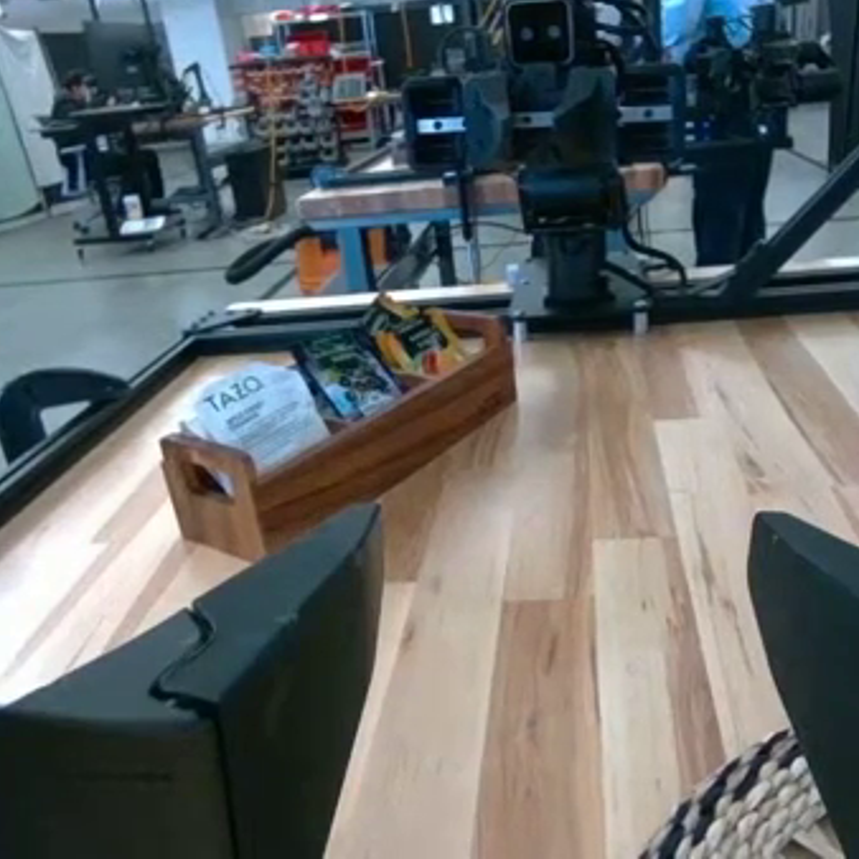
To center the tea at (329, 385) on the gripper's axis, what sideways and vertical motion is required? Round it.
Left 5 inches, down 4 inches.
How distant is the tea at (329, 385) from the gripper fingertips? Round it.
17 inches.
